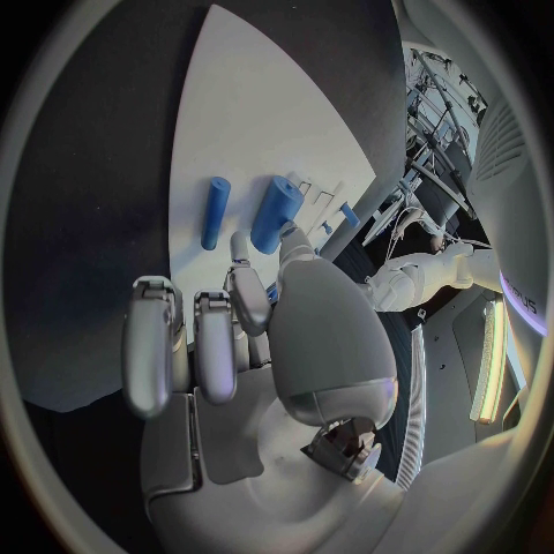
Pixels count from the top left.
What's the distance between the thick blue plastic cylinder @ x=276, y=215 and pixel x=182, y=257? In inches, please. 3.7 inches
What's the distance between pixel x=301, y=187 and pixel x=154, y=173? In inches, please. 5.2 inches
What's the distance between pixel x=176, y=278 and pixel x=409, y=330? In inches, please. 120.7 inches
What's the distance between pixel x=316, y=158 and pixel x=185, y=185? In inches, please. 5.3 inches
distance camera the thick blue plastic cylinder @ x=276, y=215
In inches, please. 5.3 inches
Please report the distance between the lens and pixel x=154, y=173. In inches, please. 2.8 inches
